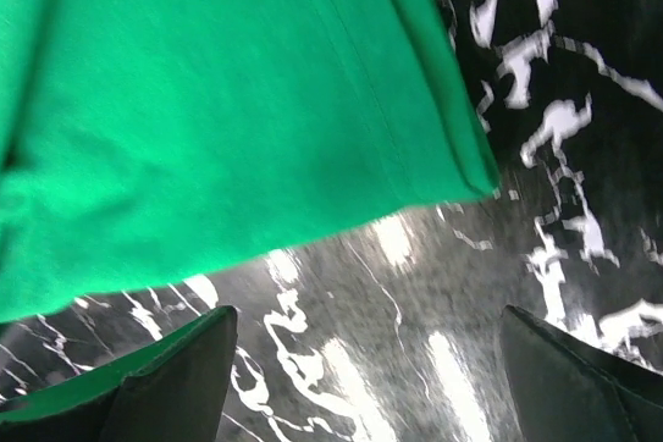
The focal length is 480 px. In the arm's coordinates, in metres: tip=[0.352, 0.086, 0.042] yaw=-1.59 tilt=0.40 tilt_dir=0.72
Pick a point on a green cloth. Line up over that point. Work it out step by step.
Green cloth: at (189, 115)
Where the gripper would land: (392, 258)
Gap right in the picture ≈ -0.071 m
Gap up in the picture ≈ 0.049 m
Picture right, in the arm's axes = (cos(yaw), sin(yaw)) = (cos(-1.59), sin(-1.59)) = (-0.019, -1.000)
Picture up, in the arm's axes = (-sin(yaw), cos(yaw)) = (1.000, -0.019)
Move = gap right · picture right + gap up · picture up = -0.071 · (-0.019, -1.000) + 0.049 · (1.000, -0.019) = (0.050, 0.070) m
New position = tip + move = (0.352, 0.086) + (0.050, 0.070) = (0.402, 0.156) m
Distance to move = √(0.050² + 0.070²) = 0.086 m
Lined up before moving (within 0.02 m)? 0.086 ≥ 0.02, so no
